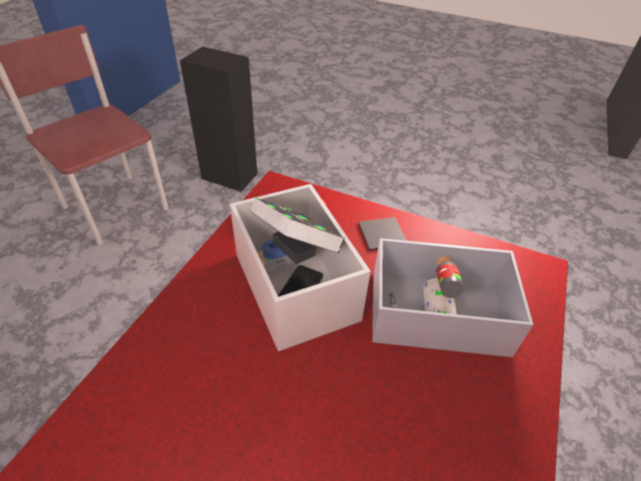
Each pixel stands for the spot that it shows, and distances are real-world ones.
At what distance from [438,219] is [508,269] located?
4.910ft

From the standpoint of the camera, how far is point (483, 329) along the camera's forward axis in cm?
90.8

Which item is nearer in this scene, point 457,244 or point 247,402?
point 247,402

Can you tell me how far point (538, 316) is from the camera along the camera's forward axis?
104.6 cm

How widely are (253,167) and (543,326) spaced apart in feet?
6.378

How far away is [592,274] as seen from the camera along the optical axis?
224.3cm

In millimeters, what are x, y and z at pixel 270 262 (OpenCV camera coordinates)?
(-119, 52, 1074)

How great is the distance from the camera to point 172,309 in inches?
40.17

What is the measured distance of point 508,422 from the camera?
86.5 cm

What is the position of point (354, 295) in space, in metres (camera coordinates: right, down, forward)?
(0.070, 0.113, 0.933)

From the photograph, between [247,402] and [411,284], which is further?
[411,284]

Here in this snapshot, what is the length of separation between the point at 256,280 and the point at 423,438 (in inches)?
17.71

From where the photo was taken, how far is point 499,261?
1.043 meters

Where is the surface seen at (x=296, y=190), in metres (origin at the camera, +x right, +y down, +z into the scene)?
(-0.056, -0.119, 1.072)

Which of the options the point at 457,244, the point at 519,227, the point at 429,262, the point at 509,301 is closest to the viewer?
the point at 509,301

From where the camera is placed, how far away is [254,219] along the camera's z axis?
1077 millimetres

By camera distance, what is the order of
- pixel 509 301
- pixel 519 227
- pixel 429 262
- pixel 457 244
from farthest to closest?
pixel 519 227, pixel 457 244, pixel 429 262, pixel 509 301

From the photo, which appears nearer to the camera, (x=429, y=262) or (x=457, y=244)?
(x=429, y=262)

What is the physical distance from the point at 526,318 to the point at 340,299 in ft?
1.221

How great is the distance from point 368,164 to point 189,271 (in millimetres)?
1918

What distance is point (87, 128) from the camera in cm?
216.6

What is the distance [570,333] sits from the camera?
1.991m

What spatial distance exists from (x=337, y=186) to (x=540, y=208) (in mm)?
1170
